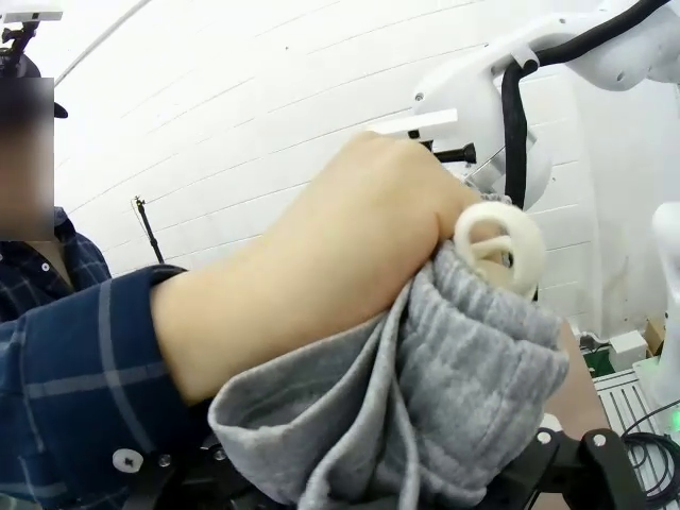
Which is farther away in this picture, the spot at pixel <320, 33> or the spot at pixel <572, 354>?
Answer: The spot at pixel <320, 33>.
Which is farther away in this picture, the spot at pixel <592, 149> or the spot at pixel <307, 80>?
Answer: The spot at pixel <307, 80>.
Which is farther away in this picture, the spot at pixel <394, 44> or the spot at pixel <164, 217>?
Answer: The spot at pixel <164, 217>.
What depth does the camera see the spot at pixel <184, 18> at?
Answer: About 1.64 m.
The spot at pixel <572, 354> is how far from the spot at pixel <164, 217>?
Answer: About 2.14 m.
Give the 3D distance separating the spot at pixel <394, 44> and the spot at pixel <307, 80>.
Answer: About 0.43 m.
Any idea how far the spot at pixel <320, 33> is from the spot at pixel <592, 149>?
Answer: About 1.31 m.
